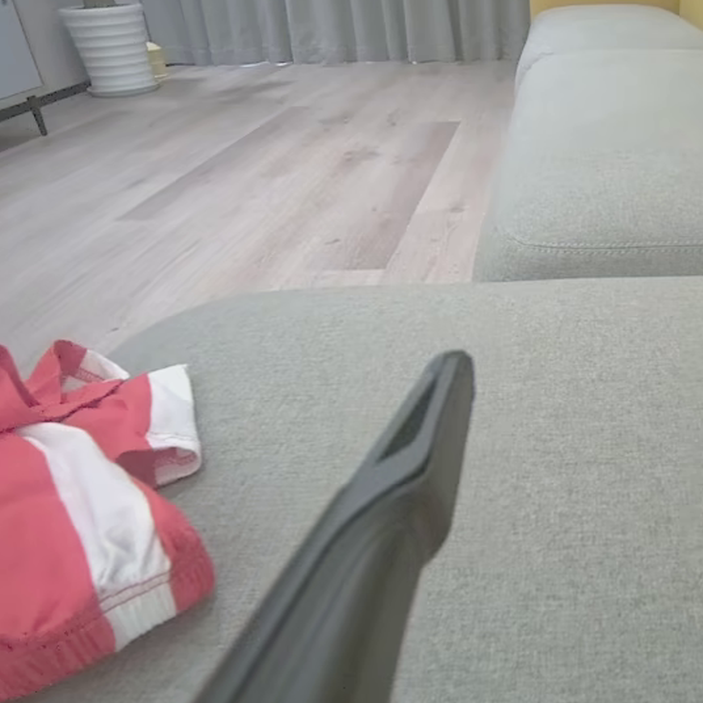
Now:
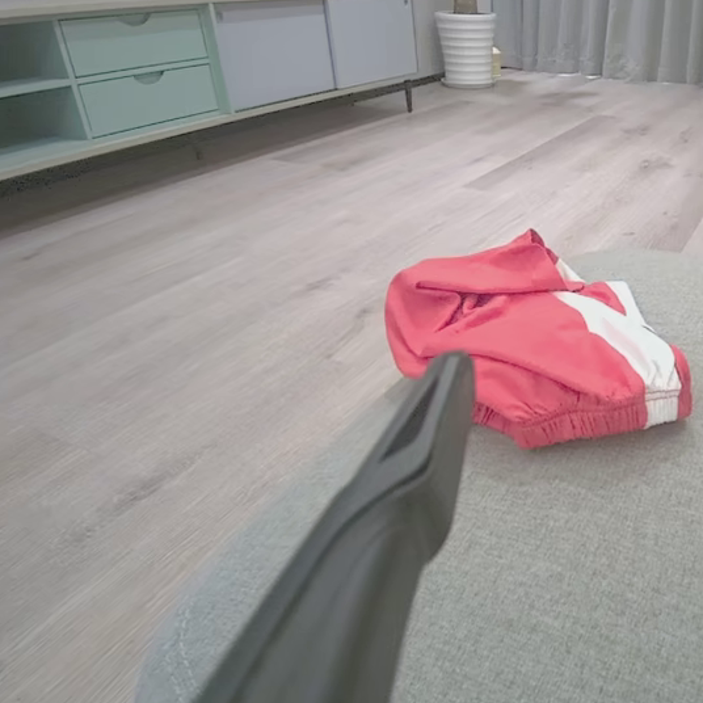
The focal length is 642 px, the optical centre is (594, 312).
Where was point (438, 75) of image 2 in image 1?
[81, 84]
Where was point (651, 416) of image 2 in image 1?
[122, 629]
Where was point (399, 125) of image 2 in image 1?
[30, 153]
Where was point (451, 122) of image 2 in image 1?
[103, 140]
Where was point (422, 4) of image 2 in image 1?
[36, 1]
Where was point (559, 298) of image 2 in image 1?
[27, 438]
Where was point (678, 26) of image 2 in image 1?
[367, 0]
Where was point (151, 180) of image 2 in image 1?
out of view
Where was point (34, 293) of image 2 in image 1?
out of view
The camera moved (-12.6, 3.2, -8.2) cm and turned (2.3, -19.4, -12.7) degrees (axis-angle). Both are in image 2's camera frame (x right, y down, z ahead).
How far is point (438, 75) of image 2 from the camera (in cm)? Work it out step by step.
Match in image 1: (81, 84)
Lens distortion: too large to triangulate
Depth ≈ 356.4 cm
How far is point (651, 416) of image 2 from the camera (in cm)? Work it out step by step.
Match in image 1: (122, 629)
Lens distortion: too large to triangulate
Depth ≈ 32.4 cm
